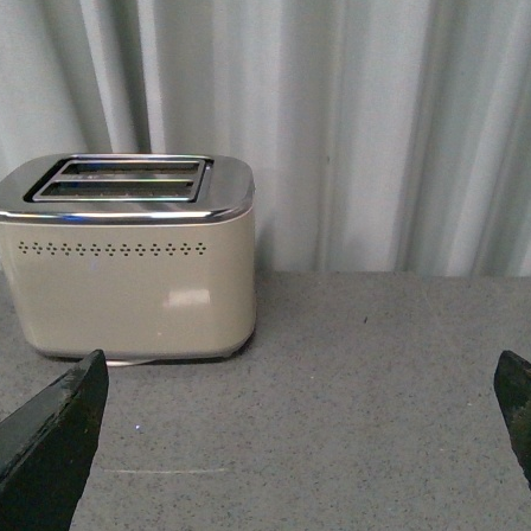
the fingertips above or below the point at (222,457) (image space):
above
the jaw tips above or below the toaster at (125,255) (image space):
below
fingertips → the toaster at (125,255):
13 in
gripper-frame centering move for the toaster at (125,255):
left by 5 in / down by 5 in
